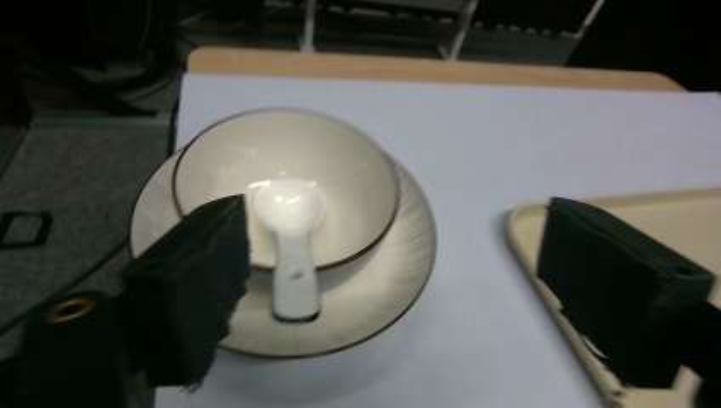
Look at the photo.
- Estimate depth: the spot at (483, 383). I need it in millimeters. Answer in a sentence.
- The camera is separated from the spot at (483, 383) by 209 mm.
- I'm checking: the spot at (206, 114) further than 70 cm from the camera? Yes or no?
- no
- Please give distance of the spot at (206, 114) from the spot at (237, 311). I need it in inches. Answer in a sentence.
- In the real scene, the spot at (206, 114) and the spot at (237, 311) are separated by 8.1 in, point to point.
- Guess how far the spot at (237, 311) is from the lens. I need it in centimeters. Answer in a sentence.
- The spot at (237, 311) has a depth from the camera of 18.1 cm.
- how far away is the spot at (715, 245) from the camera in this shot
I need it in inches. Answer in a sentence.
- Measured from the camera, the spot at (715, 245) is 13.0 in away.
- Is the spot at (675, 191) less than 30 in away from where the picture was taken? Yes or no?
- yes
